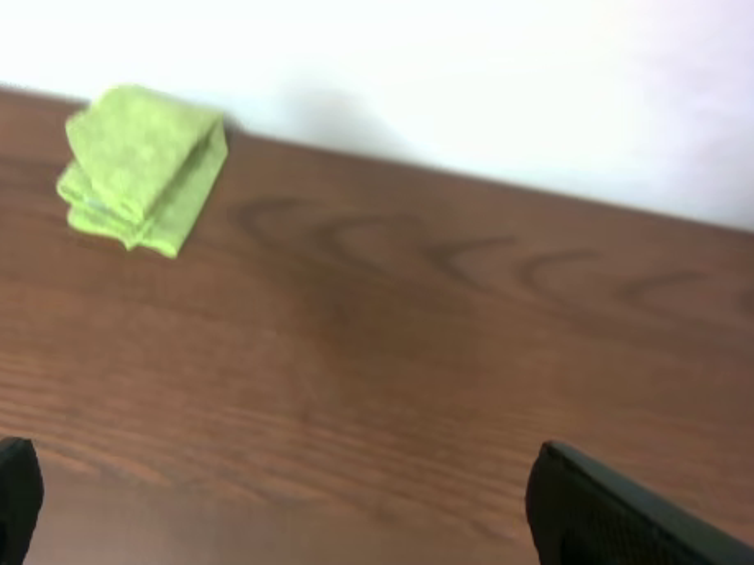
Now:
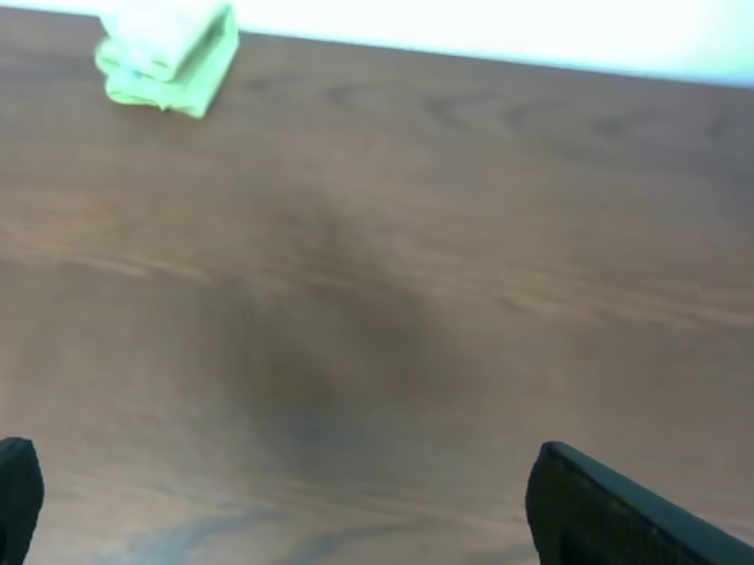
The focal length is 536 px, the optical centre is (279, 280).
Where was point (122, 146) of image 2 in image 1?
[82, 291]
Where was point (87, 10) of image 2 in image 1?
[61, 94]
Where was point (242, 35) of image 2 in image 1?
[230, 141]
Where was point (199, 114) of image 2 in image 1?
[172, 253]
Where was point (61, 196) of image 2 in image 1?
[8, 356]
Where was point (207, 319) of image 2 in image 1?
[156, 531]
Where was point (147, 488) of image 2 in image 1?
out of view
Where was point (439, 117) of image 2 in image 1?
[441, 267]
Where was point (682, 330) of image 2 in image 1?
out of view
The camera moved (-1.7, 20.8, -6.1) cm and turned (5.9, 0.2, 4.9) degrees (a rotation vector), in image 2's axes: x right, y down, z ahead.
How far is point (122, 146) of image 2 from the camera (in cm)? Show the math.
Same point in image 1: (82, 291)
Lens distortion: small
Without the rotation = (82, 291) rotated by (-5.9, -0.2, -4.9) degrees = (82, 364)
Shift in y = 364 - 146 = 218 px
Pixels from centre = 364 - 280 = 84 px
Depth = (focal length * move down - pixels from centre * move ahead) / shift = (536 * 20.8 - 84 * (-6.1)) / 218 = (11148.8 - (-512.4)) / 218 = 11661.2 / 218 = 53.5 cm
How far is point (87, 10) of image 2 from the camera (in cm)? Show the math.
Same point in image 1: (61, 94)
Lens distortion: small
Without the rotation = (61, 94) rotated by (-5.9, -0.2, -4.9) degrees = (53, 172)
Shift in y = 172 - 10 = 162 px
Pixels from centre = 172 - 280 = -108 px
Depth = (focal length * move down - pixels from centre * move ahead) / shift = (536 * 20.8 - (-108) * (-6.1)) / 162 = (11148.8 - 658.8) / 162 = 10490 / 162 = 64.8 cm
